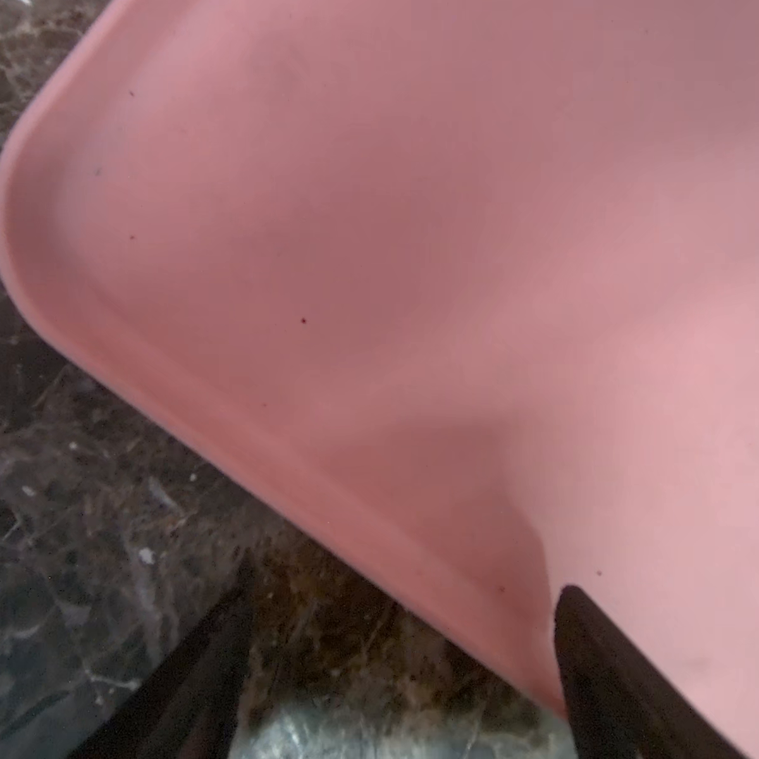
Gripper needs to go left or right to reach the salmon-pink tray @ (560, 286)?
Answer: Right.
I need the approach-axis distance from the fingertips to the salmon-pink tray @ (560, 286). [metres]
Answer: Approx. 0.043 metres.
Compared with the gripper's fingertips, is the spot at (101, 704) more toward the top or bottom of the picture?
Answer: Bottom.
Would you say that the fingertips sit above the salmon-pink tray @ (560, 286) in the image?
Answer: No.
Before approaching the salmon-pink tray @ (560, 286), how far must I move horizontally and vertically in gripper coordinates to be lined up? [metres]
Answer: 0.042 metres to the right; 0.056 metres up.
